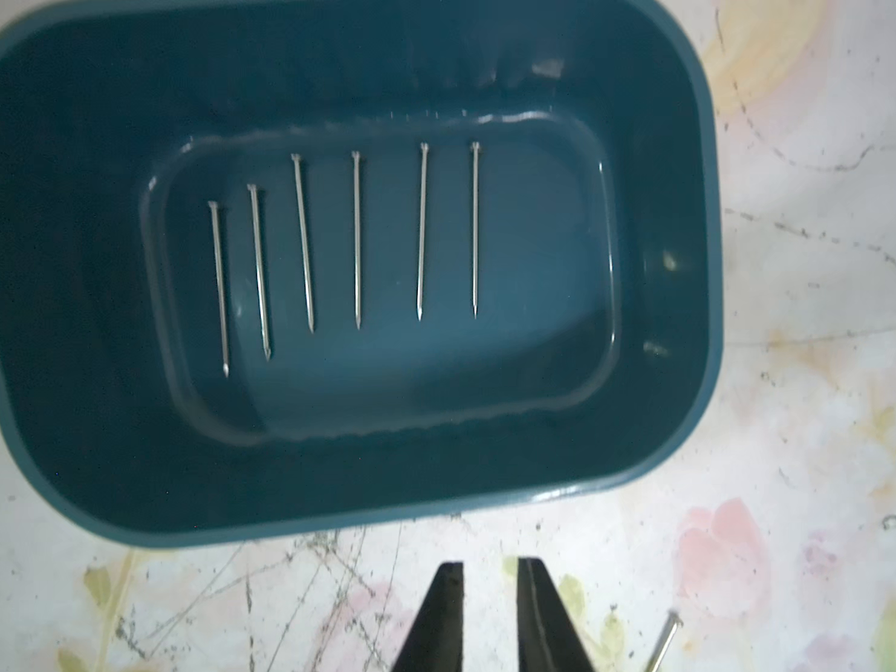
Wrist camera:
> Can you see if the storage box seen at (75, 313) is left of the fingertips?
yes
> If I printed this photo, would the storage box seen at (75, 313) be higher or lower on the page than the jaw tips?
higher
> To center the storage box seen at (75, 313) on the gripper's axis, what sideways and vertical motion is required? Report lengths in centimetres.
15.8 cm to the left, then 3.2 cm up
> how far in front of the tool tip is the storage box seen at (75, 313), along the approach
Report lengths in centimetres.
8.1 cm
